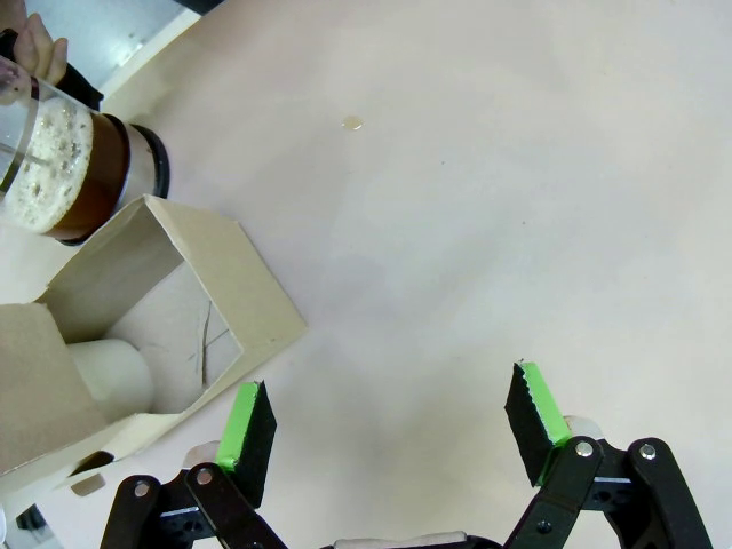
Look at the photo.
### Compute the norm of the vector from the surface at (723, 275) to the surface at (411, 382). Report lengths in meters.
That's roughly 0.226 m.

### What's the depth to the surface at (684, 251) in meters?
I'd say 0.211 m.

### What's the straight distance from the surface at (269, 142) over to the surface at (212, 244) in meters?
About 0.096 m.

